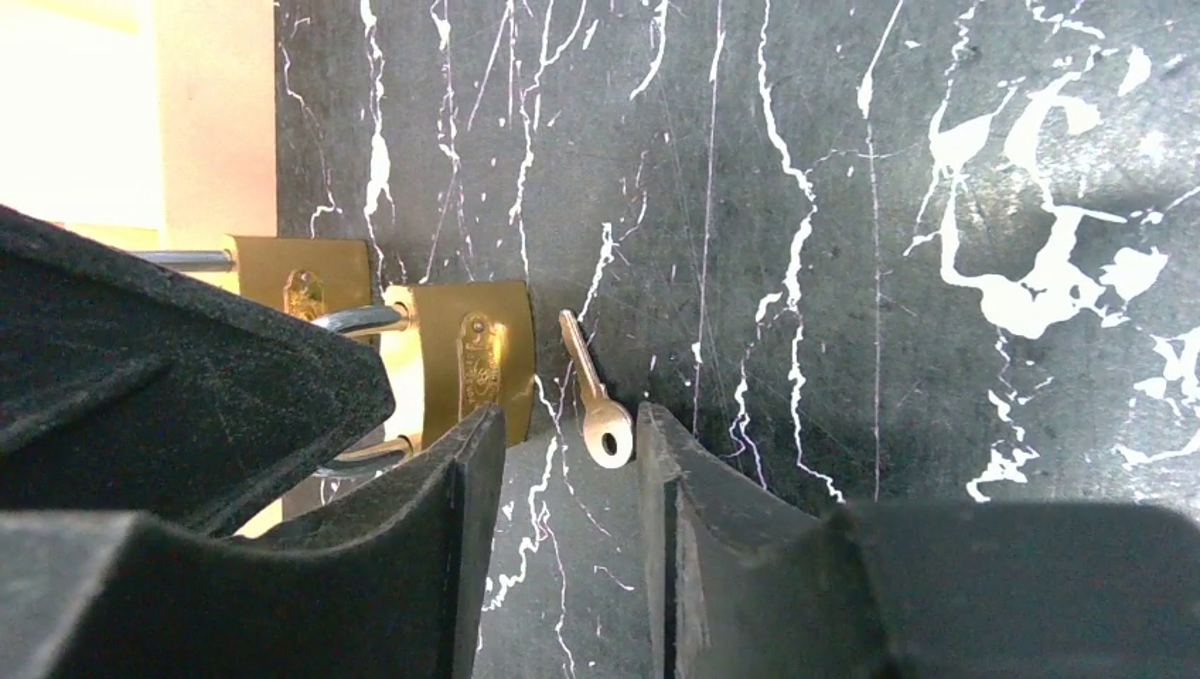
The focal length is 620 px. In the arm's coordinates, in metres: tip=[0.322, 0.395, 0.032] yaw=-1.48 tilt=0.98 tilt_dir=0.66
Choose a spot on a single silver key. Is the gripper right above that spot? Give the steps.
Single silver key: pixel (596, 405)
Spot straight below the gripper: (604, 408)
Gap right in the picture ≈ -0.003 m
Gap up in the picture ≈ 0.000 m
Picture right, in the arm's axes = (cos(yaw), sin(yaw)) = (cos(-1.48), sin(-1.48)) = (0.091, -0.996)
Picture up, in the arm's axes = (-sin(yaw), cos(yaw)) = (0.996, 0.091)
Move = gap right × picture right + gap up × picture up = -0.003 × (0.091, -0.996) + 0.000 × (0.996, 0.091) = (0.000, 0.003) m
Target = tip + move = (0.322, 0.395) + (0.000, 0.003) = (0.322, 0.398) m
Length of the move = √(0.000² + 0.003²) = 0.003 m
Lined up (within 0.02 m)? 0.003 < 0.02, so yes
